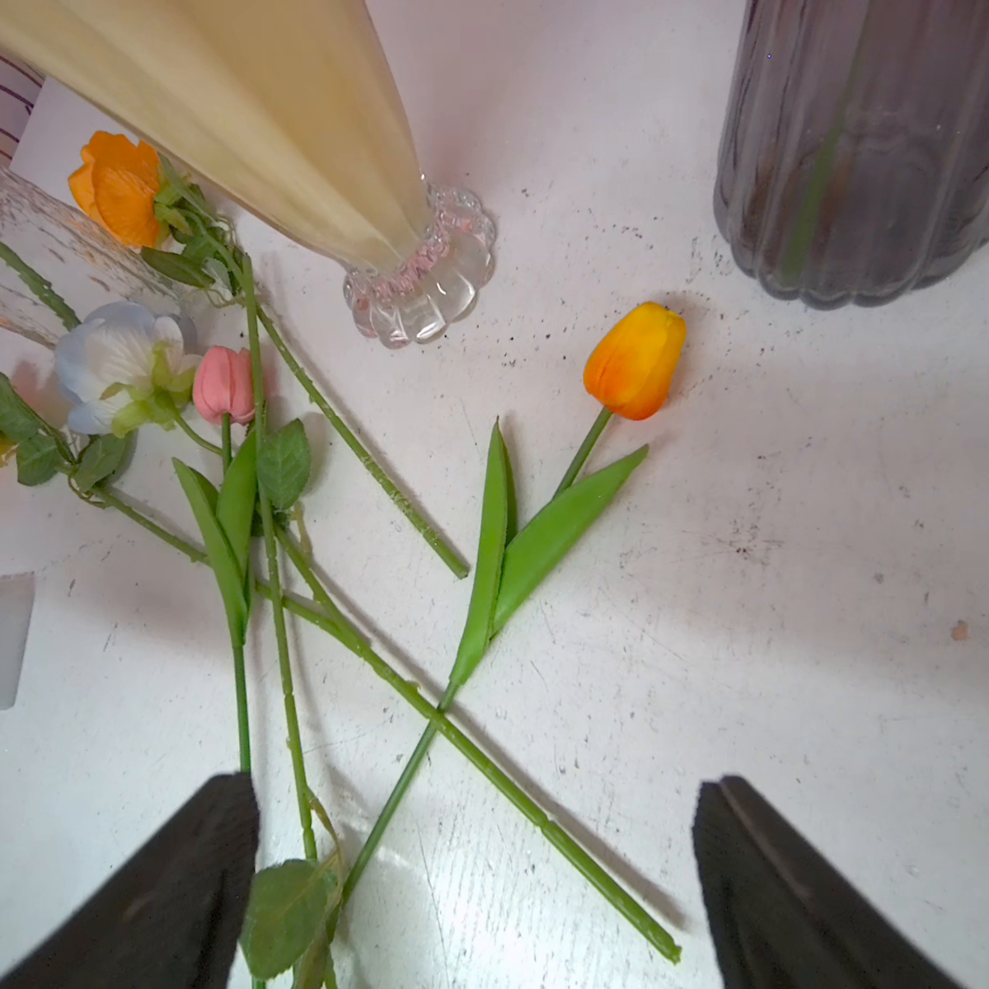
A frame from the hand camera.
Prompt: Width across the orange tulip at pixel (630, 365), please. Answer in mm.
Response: About 33 mm, judging by the image.

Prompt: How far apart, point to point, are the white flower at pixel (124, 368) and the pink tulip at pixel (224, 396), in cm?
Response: That's roughly 6.3 cm.

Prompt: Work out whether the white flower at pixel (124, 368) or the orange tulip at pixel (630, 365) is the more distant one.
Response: The white flower is farther.

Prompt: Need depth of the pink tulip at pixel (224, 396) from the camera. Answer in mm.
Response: Around 318 mm.

